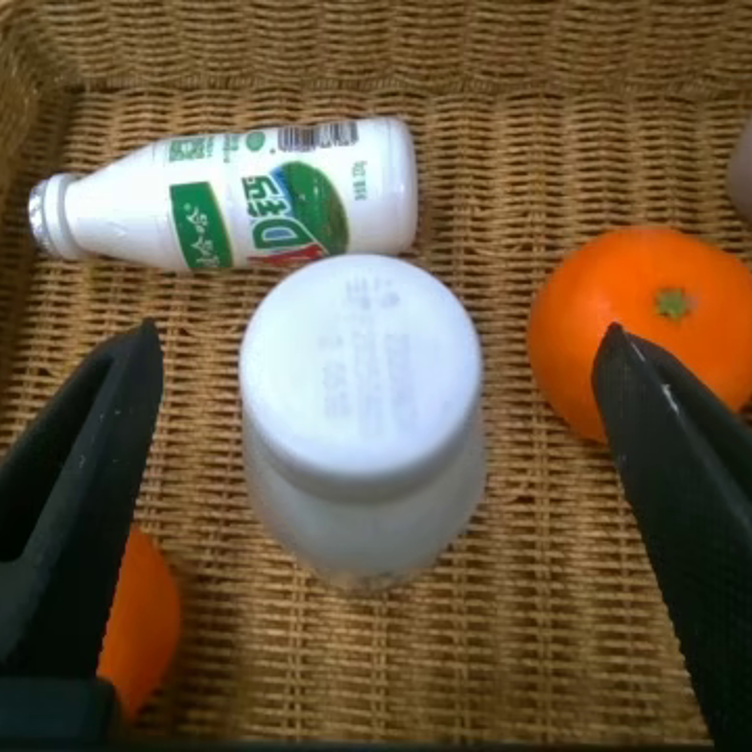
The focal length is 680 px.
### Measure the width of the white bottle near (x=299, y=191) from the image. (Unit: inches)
Around 1.9 inches

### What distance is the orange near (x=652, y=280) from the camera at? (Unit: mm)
Around 213 millimetres

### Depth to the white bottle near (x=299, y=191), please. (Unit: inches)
Around 9.6 inches

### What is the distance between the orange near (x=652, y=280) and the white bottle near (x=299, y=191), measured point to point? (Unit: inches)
Around 4.8 inches

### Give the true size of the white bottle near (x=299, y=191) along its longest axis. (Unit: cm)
Around 14.6 centimetres

